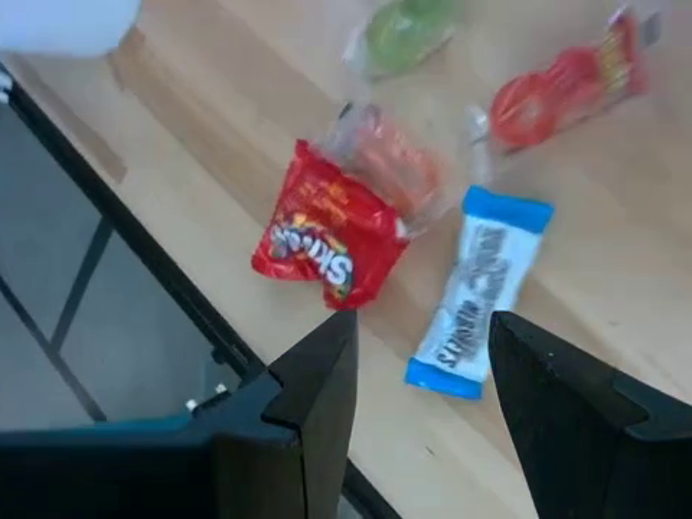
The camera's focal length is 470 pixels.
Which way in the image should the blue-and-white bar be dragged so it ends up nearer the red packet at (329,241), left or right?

left

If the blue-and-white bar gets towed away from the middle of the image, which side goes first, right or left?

right

